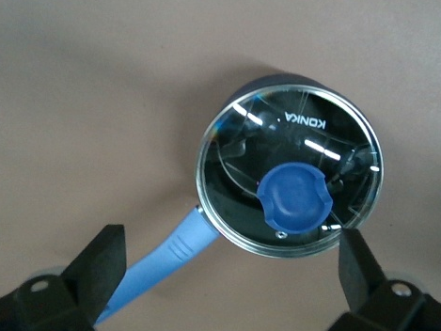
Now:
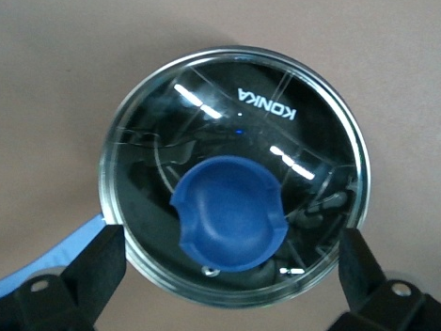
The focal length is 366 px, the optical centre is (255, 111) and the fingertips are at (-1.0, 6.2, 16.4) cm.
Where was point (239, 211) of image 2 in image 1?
[300, 195]
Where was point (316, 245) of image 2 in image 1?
[348, 206]
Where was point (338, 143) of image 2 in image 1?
[356, 134]
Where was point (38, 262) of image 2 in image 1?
[163, 246]
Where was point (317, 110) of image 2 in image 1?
[341, 118]
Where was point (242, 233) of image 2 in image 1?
[303, 208]
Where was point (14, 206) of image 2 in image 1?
[120, 209]
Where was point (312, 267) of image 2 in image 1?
[349, 223]
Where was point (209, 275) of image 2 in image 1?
[280, 238]
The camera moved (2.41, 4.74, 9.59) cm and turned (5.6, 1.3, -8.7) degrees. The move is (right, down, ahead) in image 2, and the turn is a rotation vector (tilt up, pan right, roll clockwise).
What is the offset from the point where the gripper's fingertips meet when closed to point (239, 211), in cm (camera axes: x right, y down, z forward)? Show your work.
Match in image 1: (300, 195)
Lens distortion: small
With the camera's turn undone = (300, 195) rotated by (-5.6, -1.3, 8.7) degrees = (276, 239)
Disparity in x = 276 - 239 = 37 px
Pixels from centre = 276 - 255 = 21 px
Depth = (focal length * move right - pixels from centre * move ahead) / disparity = (366 * 2.41 - 21 * 9.59) / 37 = (882.06 - 201.39) / 37 = 680.67 / 37 = 18.4 cm
Right of the camera = (x - centre x) * depth / focal length = (239 - 255) * 18.4 / 366 = -0.8 cm
Down from the camera = (y - centre y) * depth / focal length = (211 - 111) * 18.4 / 366 = 5.0 cm
From the fingertips = (right, down, depth) - fingertips = (-0.8, 5.0, 18.4) - (-1.0, 6.2, 16.4) = (0.2, -1.2, 2.0) cm
Is that point where the fingertips would close? no
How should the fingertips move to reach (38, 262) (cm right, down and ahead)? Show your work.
Match in image 1: (163, 246)
Lens distortion: small
With the camera's turn undone = (163, 246) rotated by (-5.6, -1.3, 8.7) degrees = (127, 272)
Disparity in x = 127 - 38 = 89 px
Pixels from centre = 127 - 255 = -128 px
Depth = (focal length * move right - pixels from centre * move ahead) / disparity = (366 * 2.41 - (-128) * 9.59) / 89 = (882.06 - (-1227.52)) / 89 = 2109.58 / 89 = 23.7 cm
Right of the camera ≈ -14.3 cm
Down from the camera ≈ 9.9 cm
From the fingertips = (right, down, depth) - fingertips = (-14.3, 9.9, 23.7) - (-1.0, 6.2, 16.4) = (-13.3, 3.7, 7.3) cm
Is that point where the fingertips would close? no
